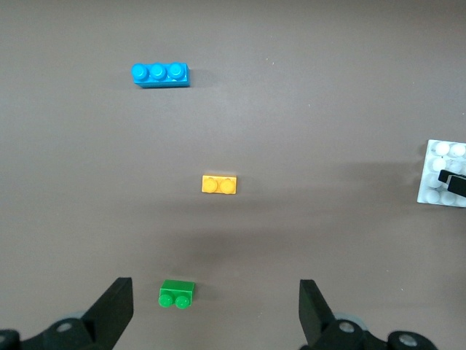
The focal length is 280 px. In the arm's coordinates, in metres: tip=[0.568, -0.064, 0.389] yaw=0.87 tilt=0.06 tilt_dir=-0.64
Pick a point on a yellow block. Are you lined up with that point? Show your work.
Yellow block: at (214, 184)
Spot straight below the gripper: (229, 182)
Error right in the image: about -0.026 m
Error up in the image: about -0.001 m
Image right, in the arm's axes = (cos(yaw), sin(yaw)) = (cos(0.87), sin(0.87)) = (0.645, 0.764)
Image up, in the arm's axes = (-sin(yaw), cos(yaw)) = (-0.764, 0.645)
Move = error right * image right + error up * image up = -0.026 * (0.645, 0.764) + (-0.001) * (-0.764, 0.645) = (-0.016, -0.021) m
Goal = tip + move = (0.568, -0.064) + (-0.016, -0.021) = (0.552, -0.085) m
Distance to move = sqrt((-0.016)^2 + (-0.021)^2) = 0.026 m
Lined up (within 0.02 m)? 0.026 >= 0.02, so no
